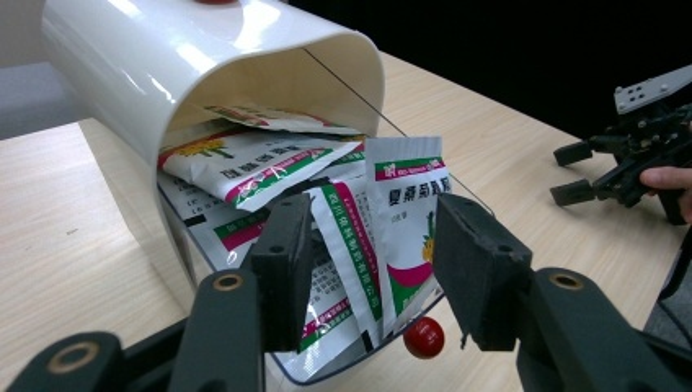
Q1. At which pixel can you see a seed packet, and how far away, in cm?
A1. (x=408, y=221), 16 cm

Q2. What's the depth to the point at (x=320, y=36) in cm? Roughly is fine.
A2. 15 cm

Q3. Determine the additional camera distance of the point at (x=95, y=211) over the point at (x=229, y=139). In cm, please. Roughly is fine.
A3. 17 cm

